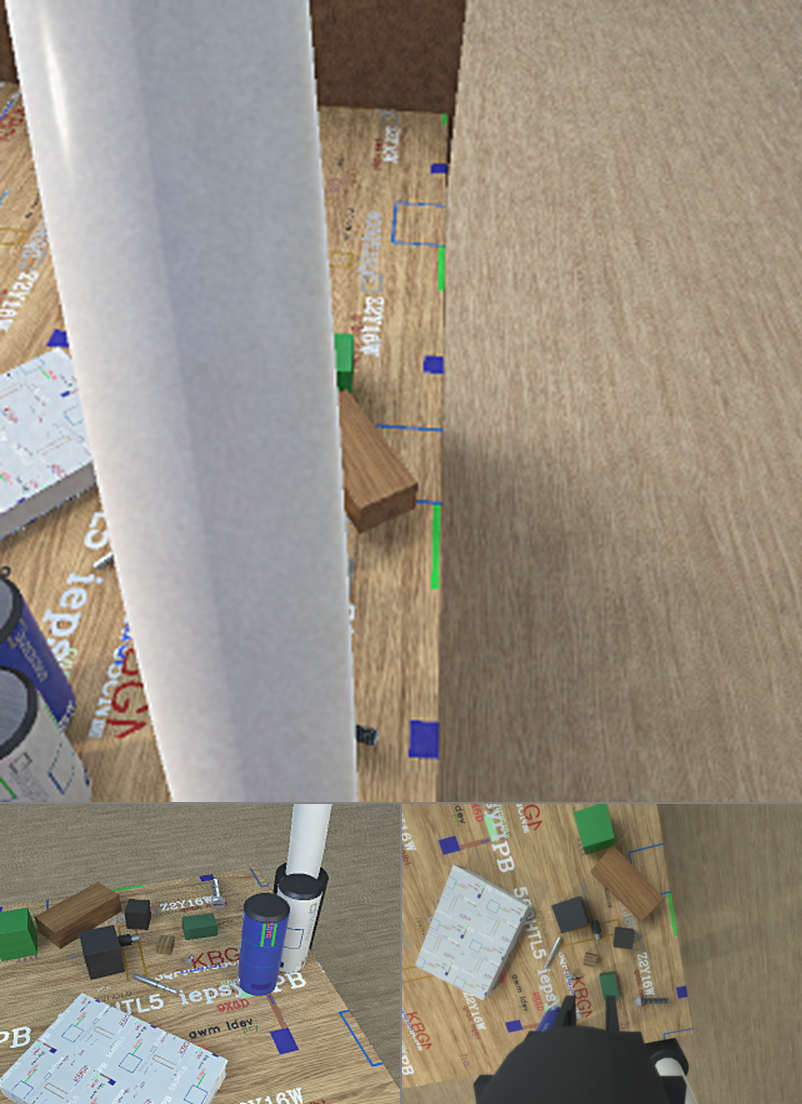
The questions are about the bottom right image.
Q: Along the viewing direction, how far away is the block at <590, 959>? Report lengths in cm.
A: 40.2 centimetres
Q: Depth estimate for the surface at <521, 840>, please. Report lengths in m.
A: 0.375 metres
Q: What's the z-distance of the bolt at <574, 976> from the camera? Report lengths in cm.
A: 41.9 centimetres
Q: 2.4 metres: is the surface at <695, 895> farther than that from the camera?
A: Nope
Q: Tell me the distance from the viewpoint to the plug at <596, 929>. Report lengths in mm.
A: 389 millimetres
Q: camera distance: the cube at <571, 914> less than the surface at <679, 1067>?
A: Yep
